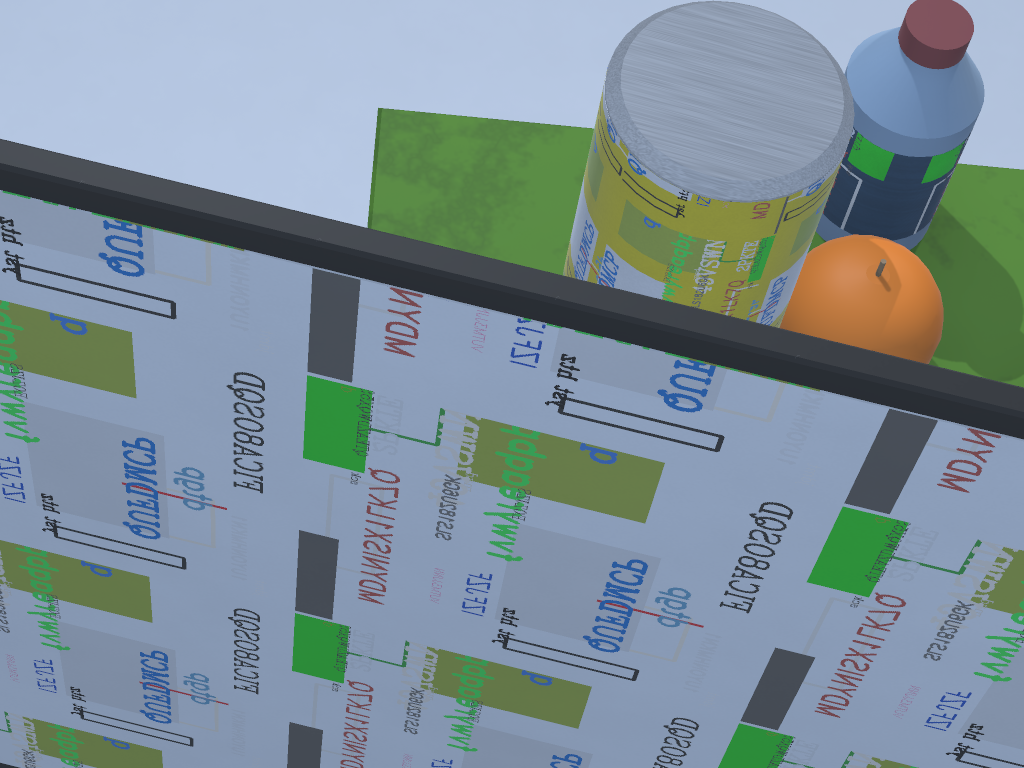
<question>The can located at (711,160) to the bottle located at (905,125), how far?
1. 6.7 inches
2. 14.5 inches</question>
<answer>2</answer>
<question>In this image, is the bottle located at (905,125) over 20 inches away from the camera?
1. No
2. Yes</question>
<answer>2</answer>
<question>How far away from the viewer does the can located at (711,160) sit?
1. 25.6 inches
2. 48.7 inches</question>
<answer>1</answer>
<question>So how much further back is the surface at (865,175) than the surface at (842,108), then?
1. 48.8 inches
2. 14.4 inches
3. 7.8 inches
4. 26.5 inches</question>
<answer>2</answer>
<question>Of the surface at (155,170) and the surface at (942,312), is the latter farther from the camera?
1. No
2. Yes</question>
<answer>1</answer>
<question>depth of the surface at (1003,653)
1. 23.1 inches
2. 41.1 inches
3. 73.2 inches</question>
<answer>1</answer>
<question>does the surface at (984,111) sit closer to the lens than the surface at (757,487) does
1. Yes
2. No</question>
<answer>2</answer>
